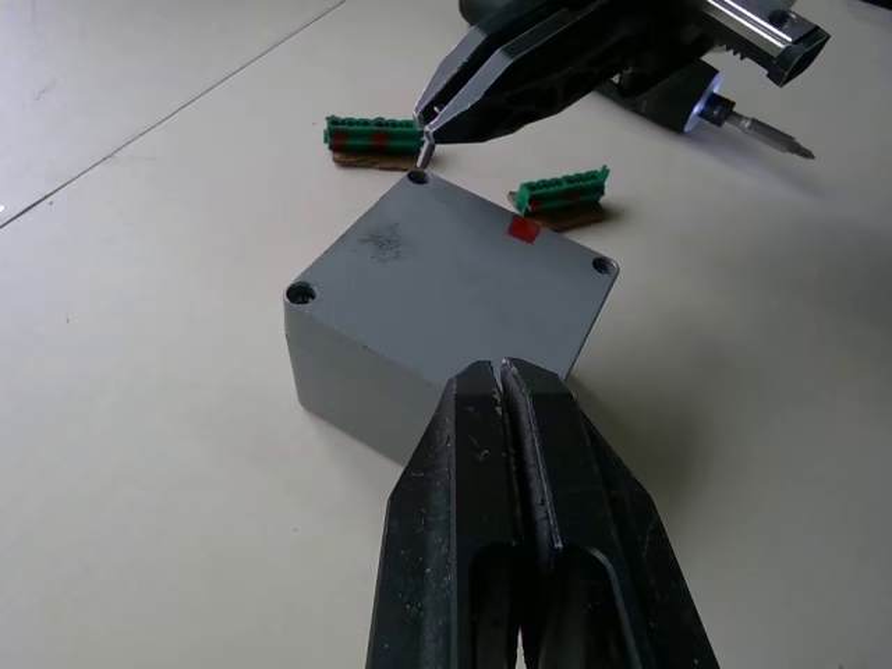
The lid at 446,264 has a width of 7.6 centimetres.
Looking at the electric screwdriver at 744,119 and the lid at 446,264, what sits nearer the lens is the lid.
